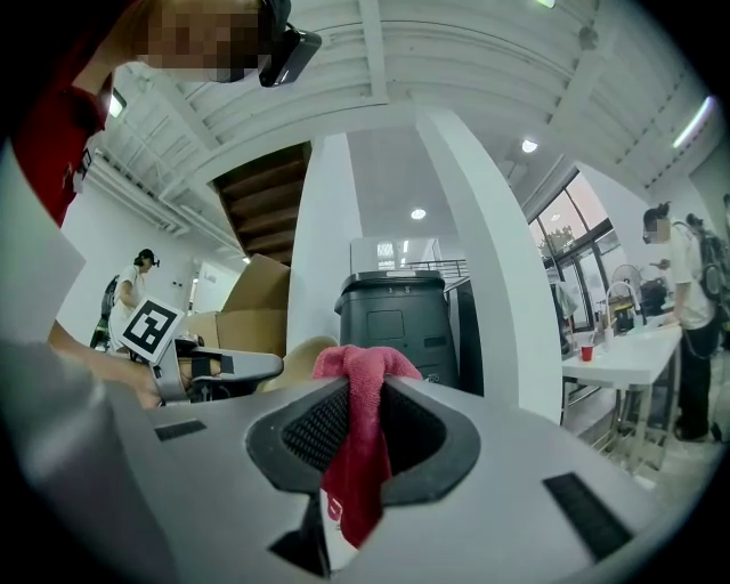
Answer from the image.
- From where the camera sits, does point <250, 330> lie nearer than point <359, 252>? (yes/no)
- Yes
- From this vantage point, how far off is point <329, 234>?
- 1.25 m
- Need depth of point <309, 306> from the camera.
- 0.83 m
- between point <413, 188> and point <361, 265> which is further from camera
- Point <413, 188>
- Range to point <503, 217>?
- 0.53 m
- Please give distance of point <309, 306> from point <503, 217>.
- 0.93 m
